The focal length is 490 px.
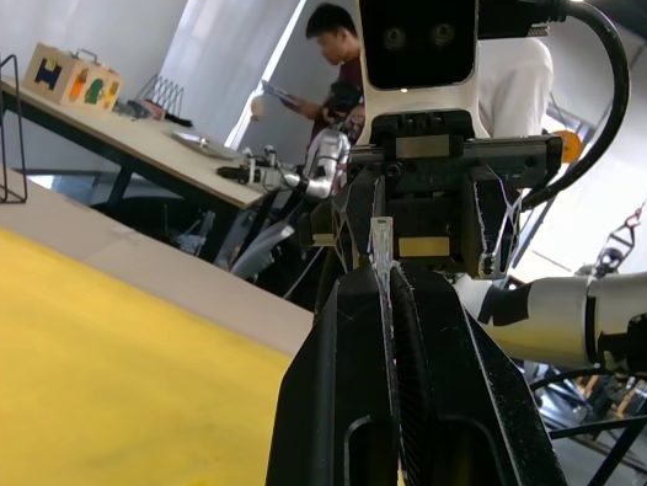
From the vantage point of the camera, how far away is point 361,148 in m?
0.194

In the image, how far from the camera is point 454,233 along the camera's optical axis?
0.594ft

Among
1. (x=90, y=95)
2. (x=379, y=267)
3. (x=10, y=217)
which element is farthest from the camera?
(x=90, y=95)

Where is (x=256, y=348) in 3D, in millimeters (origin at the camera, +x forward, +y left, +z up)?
(521, 71, -112)

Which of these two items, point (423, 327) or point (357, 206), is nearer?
point (423, 327)

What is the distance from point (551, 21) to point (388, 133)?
71 mm

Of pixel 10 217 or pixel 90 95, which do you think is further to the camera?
pixel 90 95

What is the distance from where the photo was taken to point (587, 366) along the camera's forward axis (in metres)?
0.348

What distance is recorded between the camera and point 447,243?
18.2 cm

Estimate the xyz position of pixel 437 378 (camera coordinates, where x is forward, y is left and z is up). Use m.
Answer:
(0.064, -0.015, -0.018)

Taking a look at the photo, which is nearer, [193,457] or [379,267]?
[379,267]

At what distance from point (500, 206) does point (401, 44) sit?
76 millimetres

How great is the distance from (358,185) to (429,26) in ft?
0.211

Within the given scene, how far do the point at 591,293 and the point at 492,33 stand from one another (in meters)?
0.239

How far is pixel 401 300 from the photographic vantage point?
3.16 inches

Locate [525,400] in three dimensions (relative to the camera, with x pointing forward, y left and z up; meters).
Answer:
(0.064, -0.027, -0.021)

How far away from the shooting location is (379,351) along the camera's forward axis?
0.065 metres

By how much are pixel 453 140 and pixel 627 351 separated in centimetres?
23.6

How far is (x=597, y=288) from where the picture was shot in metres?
0.342

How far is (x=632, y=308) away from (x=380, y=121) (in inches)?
9.57

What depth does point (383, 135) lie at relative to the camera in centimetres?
18.8

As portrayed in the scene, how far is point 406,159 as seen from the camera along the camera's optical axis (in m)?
0.186

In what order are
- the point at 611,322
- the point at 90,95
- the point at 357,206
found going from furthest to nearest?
the point at 90,95 > the point at 611,322 > the point at 357,206
